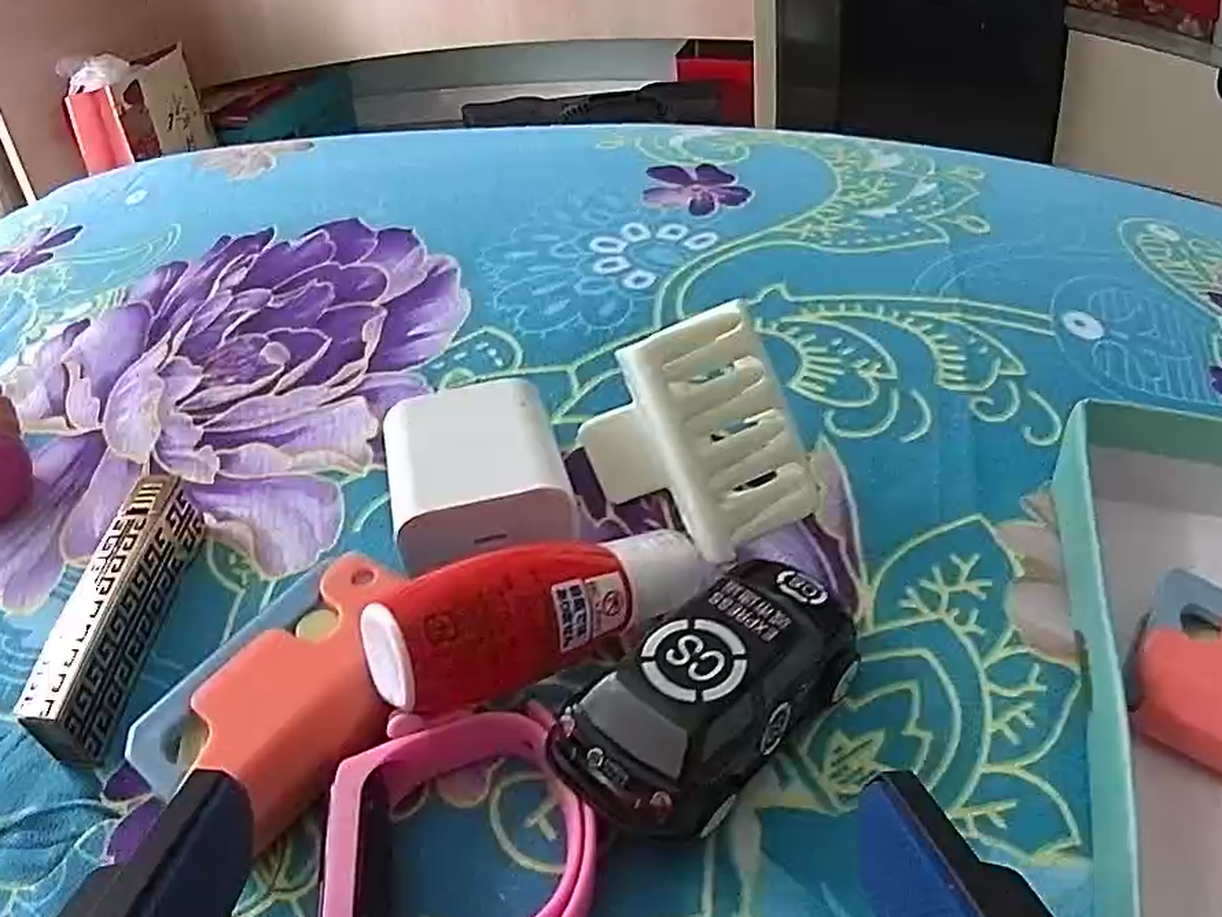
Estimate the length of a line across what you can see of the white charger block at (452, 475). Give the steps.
True span ≈ 4.1 cm
Endpoints: (388, 489), (560, 453)
Apparent span = √((560 − 388)² + (489 − 453)²) = 176 px
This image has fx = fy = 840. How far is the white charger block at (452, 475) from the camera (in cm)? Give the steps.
Distance = focal length × true span / apparent span = 840 × 4.1 / 176 = 19.6 cm
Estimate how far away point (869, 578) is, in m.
0.190
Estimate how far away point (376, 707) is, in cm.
16.4
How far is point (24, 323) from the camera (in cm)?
33.5
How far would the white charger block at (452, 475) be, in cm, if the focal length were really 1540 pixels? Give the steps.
Distance = focal length × true span / apparent span = 1540 × 4.1 / 176 = 35.9 cm
